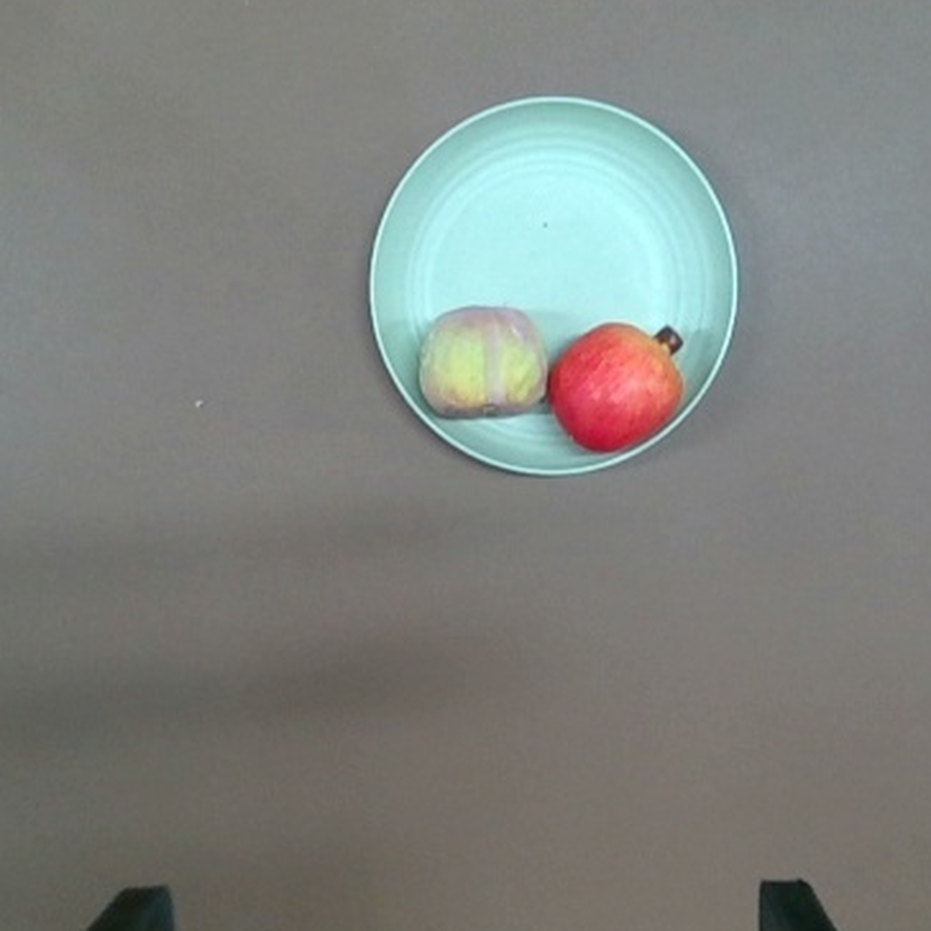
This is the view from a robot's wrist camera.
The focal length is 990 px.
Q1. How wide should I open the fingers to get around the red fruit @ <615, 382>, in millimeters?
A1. about 78 mm

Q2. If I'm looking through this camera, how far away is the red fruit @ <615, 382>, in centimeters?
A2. about 56.6 cm

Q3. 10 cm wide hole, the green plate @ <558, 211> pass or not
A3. no

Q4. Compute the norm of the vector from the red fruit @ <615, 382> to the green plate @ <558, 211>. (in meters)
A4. about 0.128 m

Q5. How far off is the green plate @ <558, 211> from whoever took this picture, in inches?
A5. about 24.2 in

